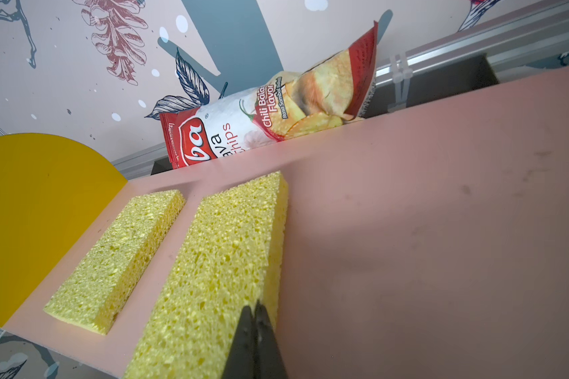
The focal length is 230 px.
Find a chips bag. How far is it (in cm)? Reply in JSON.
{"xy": [300, 104], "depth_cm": 19.8}
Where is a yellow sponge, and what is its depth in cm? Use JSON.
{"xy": [86, 303], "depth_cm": 16.6}
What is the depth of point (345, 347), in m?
0.10
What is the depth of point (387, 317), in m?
0.10
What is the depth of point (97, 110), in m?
0.41
